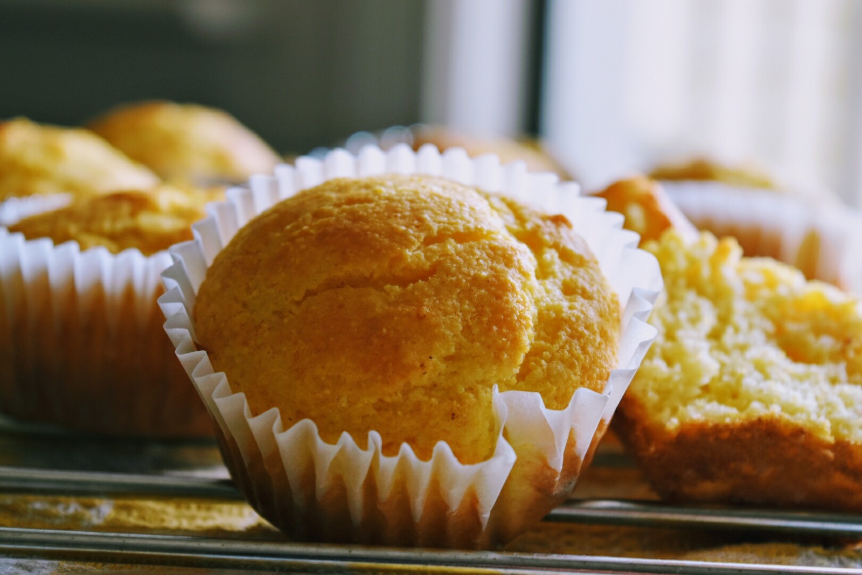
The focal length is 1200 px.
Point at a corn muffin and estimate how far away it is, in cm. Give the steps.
Location: (405, 310)
Endpoints: (195, 307), (619, 320)
Apparent span = √((619 - 195)² + (320 - 307)²) = 424 px
Real span ≈ 6.2 cm
Distance from the camera = focal length × real span / apparent span = 1200 × 6.2 / 424 = 17.5 cm
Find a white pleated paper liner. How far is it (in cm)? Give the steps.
Location: (408, 480)
Endpoints: (215, 418), (649, 342)
Apparent span = √((649 - 215)² + (418 - 342)²) = 441 px
Real span ≈ 6.5 cm
Distance from the camera = focal length × real span / apparent span = 1200 × 6.5 / 441 = 17.7 cm
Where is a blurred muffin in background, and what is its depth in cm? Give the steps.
Location: (124, 219)
Endpoints: (11, 231), (222, 198)
Apparent span = √((222 - 11)² + (231 - 198)²) = 214 px
Real span ≈ 4.3 cm
Distance from the camera = focal length × real span / apparent span = 1200 × 4.3 / 214 = 24.1 cm
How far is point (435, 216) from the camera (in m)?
0.183
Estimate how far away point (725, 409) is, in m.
0.194
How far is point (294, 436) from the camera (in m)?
0.168
